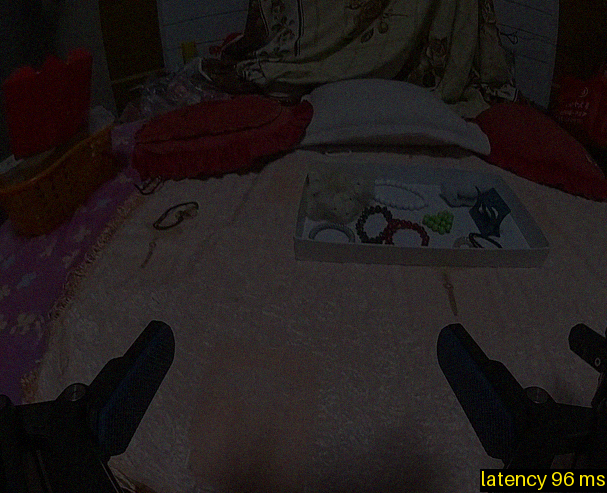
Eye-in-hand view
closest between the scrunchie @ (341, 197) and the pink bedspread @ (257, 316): The pink bedspread
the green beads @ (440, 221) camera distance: 41.0 centimetres
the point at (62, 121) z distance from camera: 44.4 centimetres
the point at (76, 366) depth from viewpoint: 25.9 centimetres
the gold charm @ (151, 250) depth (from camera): 40.4 centimetres
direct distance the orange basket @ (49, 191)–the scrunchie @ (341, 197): 50.1 centimetres
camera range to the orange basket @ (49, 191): 42.8 centimetres
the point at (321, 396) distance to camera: 24.7 centimetres
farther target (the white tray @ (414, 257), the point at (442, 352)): The white tray @ (414, 257)
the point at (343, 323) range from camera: 30.6 centimetres
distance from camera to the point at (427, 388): 24.3 centimetres
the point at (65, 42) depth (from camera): 107.3 centimetres
